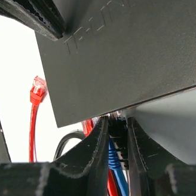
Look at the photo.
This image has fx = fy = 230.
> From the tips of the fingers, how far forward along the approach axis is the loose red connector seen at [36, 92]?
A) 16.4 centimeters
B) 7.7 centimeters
B) 7.7 centimeters
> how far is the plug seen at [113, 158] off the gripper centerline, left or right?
left by 0.4 centimeters
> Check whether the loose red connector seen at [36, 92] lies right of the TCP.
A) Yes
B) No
B) No
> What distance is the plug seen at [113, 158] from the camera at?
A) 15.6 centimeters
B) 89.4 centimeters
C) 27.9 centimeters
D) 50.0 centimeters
A) 15.6 centimeters
